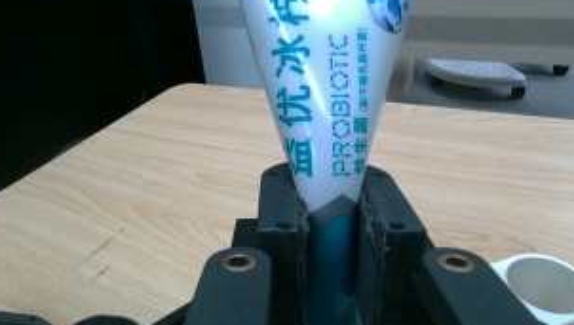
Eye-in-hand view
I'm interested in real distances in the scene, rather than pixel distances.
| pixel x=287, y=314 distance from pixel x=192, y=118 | 398 mm |
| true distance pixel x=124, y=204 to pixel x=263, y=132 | 150 mm |
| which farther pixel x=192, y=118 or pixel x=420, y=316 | pixel x=192, y=118 |
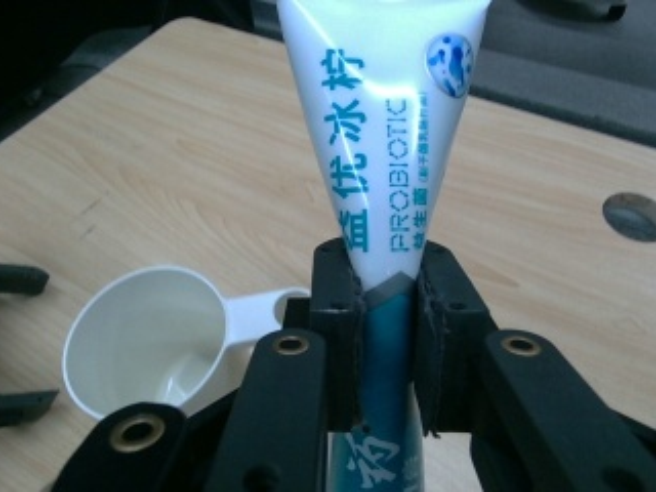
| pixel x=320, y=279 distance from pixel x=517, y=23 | 1864 mm |
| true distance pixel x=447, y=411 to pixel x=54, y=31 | 1676 mm |
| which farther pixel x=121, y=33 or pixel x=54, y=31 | pixel x=121, y=33 |
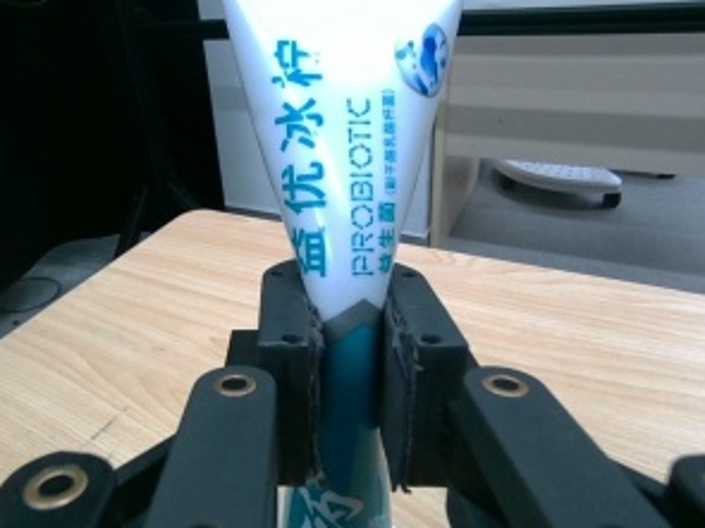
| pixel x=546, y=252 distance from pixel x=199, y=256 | 1359 mm |
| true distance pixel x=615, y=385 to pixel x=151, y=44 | 1311 mm |
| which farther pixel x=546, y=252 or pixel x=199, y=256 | pixel x=546, y=252 |
